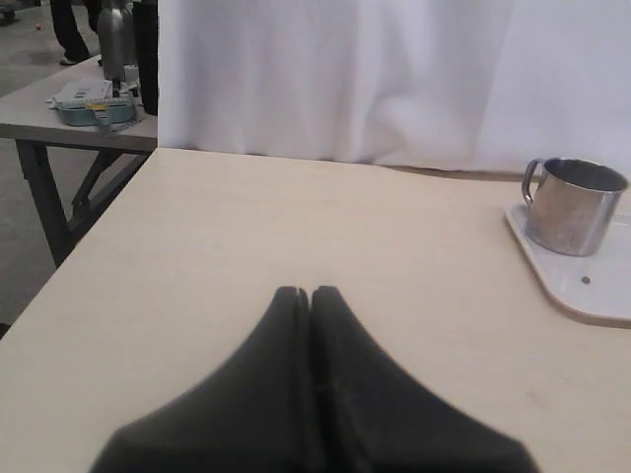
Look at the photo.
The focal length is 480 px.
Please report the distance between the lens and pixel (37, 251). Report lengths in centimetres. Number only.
162.4
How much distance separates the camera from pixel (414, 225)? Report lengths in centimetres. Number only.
57.2
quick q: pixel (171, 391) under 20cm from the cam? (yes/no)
no
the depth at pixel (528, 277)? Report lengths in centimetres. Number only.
49.8
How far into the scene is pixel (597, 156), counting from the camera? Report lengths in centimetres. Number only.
68.0
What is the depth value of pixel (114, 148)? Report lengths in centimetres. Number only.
80.2
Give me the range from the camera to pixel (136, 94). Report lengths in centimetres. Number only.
96.3
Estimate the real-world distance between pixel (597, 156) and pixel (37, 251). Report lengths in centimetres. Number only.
162.6
